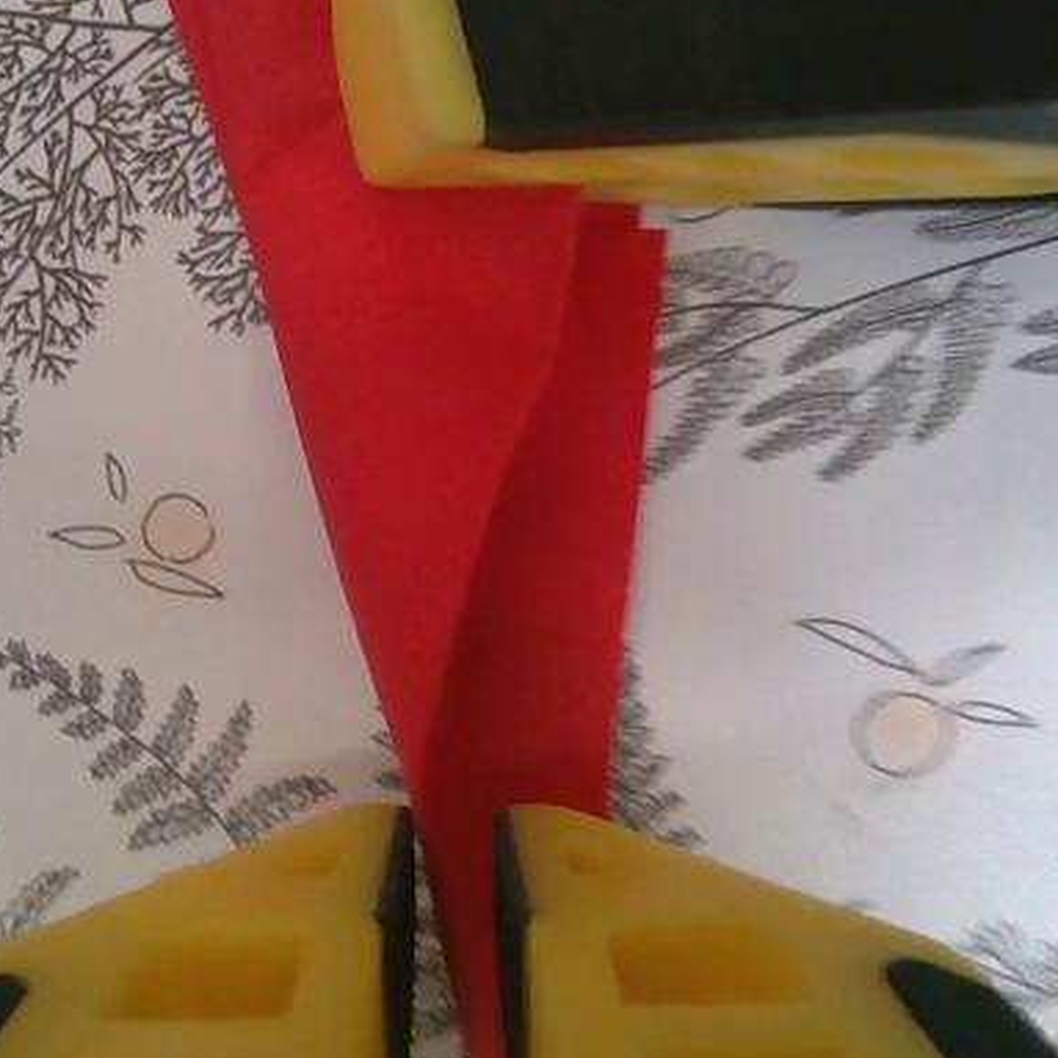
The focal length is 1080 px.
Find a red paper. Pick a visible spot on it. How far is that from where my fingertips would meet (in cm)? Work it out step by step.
Where the fingertips would meet: at (455, 851), depth ≈ 9.4 cm
Red paper: at (465, 332), depth ≈ 10.4 cm
Ahead = object depth - fingertip depth = 10.4 - 9.4 = 1.0 cm
Right of the fingertips ≈ 0.1 cm
Down from the fingertips ≈ -4.6 cm
Total distance = √(ahead² + right² + down²) = √(1.0² + 0.1² + (-4.6)²) = 4.7 cm
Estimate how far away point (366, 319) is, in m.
0.106
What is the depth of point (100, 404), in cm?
11.2
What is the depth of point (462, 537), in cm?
10.4
